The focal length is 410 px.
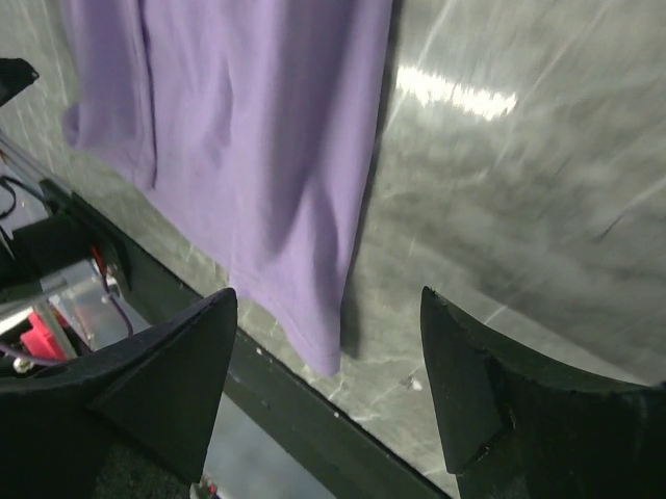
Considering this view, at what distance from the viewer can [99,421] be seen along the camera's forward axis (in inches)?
2.61

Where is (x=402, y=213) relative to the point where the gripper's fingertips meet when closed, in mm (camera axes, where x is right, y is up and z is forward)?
(30, 32, 15)

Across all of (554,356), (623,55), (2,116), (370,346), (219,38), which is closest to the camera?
(623,55)

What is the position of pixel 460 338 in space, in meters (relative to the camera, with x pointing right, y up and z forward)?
(0.028, -0.022, 0.097)

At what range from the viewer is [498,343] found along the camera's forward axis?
92 millimetres

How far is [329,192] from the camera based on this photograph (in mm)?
182

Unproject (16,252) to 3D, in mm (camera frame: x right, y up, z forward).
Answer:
(-344, -5, 428)

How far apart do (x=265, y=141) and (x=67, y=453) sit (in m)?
0.132

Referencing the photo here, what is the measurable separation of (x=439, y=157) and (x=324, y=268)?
8.3 cm

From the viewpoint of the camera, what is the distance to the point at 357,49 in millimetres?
143

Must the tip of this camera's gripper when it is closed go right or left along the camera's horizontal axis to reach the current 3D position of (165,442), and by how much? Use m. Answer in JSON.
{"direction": "left", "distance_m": 0.034}

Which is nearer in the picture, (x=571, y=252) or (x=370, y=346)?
(x=571, y=252)

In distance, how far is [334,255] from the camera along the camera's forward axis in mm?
196

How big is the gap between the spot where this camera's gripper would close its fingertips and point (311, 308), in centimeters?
6.4

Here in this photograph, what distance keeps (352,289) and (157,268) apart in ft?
0.830

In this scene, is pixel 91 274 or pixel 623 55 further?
pixel 91 274

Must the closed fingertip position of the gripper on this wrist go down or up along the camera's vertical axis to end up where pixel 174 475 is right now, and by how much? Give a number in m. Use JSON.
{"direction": "down", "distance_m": 0.035}

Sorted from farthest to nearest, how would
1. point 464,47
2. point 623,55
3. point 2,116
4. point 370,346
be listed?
point 2,116 > point 370,346 > point 464,47 > point 623,55

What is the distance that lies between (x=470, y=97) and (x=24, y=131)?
1.888 feet

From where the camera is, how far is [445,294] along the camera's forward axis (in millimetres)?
168

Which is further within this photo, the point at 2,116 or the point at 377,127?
the point at 2,116

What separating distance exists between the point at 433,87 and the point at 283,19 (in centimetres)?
5.8

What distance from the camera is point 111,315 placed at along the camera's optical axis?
24.35 inches

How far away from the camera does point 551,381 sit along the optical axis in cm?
6.7

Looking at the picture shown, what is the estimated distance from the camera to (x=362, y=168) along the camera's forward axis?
6.45 inches

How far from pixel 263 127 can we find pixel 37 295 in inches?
16.99

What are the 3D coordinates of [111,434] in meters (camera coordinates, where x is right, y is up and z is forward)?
(-0.040, -0.032, 0.070)
